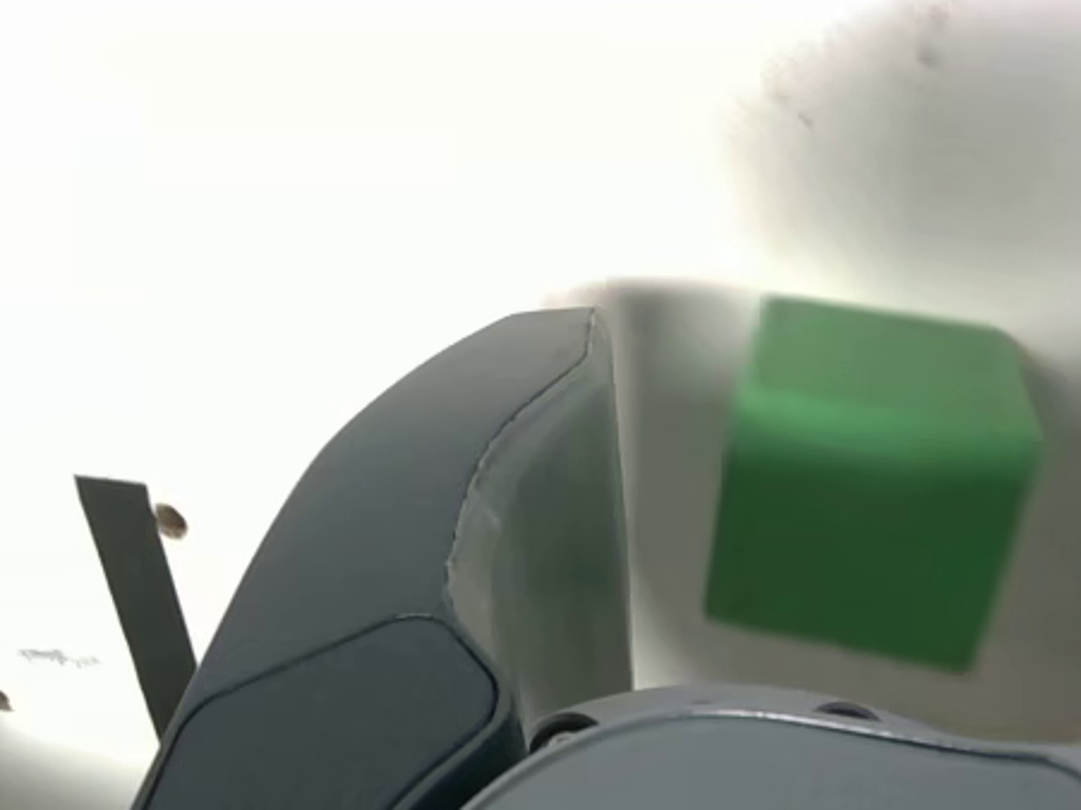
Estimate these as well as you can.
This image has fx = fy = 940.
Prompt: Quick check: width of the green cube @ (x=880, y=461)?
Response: Best guess: 3.9 cm.

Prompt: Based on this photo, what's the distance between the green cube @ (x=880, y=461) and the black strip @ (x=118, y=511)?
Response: The distance is about 17.9 cm.

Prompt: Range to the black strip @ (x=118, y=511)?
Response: The camera is 21.9 cm from the black strip @ (x=118, y=511).

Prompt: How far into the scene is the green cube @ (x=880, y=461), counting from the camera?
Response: About 12.4 cm.

